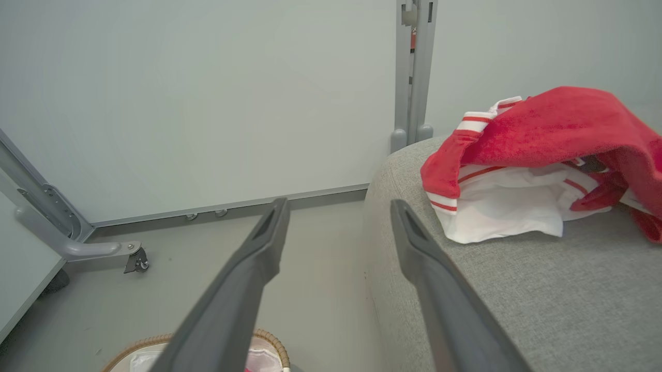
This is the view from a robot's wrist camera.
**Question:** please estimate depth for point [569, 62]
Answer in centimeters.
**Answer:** roughly 55 cm

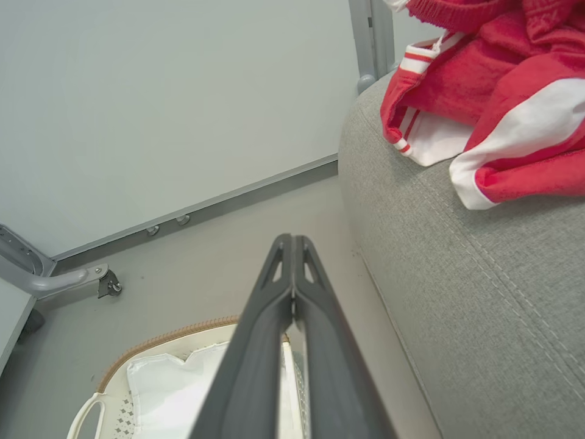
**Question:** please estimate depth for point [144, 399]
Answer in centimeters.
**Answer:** roughly 43 cm

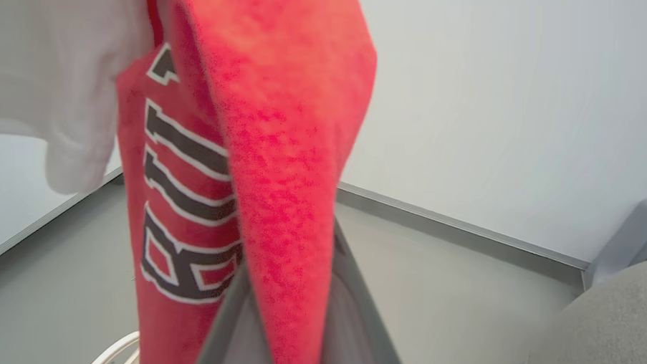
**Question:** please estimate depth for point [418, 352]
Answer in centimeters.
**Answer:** roughly 56 cm

